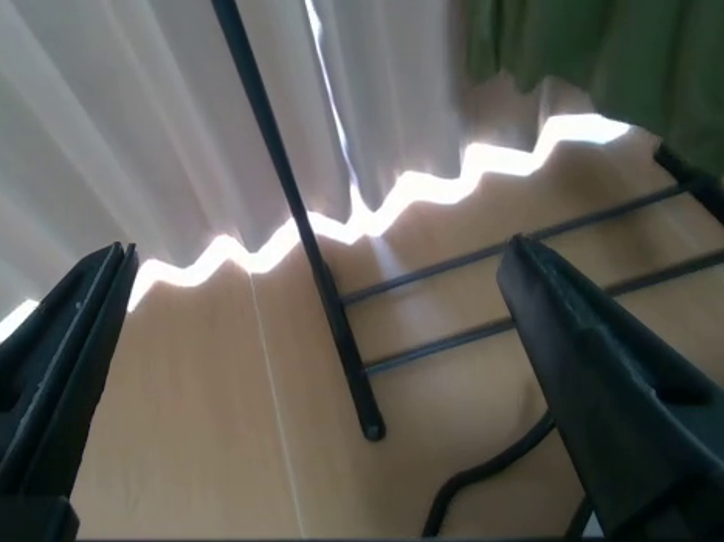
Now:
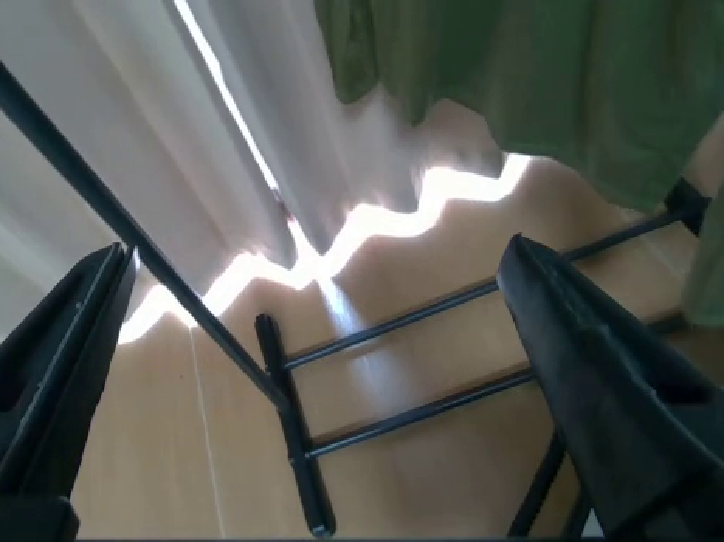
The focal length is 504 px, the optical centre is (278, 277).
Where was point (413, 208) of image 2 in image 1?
[456, 175]
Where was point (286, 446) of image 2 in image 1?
[341, 365]
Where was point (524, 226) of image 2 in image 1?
[550, 196]
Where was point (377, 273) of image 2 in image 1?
[420, 229]
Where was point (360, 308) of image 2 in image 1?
[405, 257]
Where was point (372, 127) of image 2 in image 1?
[431, 100]
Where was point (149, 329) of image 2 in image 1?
[211, 274]
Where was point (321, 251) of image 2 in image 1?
[373, 209]
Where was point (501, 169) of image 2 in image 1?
[534, 146]
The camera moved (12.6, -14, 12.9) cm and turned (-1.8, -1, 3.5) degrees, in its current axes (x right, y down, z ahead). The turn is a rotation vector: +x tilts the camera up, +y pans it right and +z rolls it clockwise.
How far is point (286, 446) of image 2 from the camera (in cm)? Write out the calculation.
Match in image 1: (341, 365)
Lens distortion: small
With the camera's turn undone = (341, 365) rotated by (1.8, 1, -3.5) degrees = (354, 345)
Shift in y = 345 - 446 = -101 px
Pixels from centre = 345 - 277 = 68 px
Depth = (focal length * move down - pixels from centre * move ahead) / shift = (504 * (-14) - 68 * 12.9) / (-101) = (-7056 - 877.2) / (-101) = -7933.2 / (-101) = 78.5 cm
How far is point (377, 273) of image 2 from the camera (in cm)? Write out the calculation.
Match in image 1: (420, 229)
Lens distortion: small
With the camera's turn undone = (420, 229) rotated by (1.8, 1, -3.5) degrees = (426, 204)
Shift in y = 204 - 273 = -69 px
Pixels from centre = 204 - 277 = -73 px
Depth = (focal length * move down - pixels from centre * move ahead) / shift = (504 * (-14) - (-73) * 12.9) / (-69) = (-7056 - (-941.7)) / (-69) = -6114.3 / (-69) = 88.6 cm
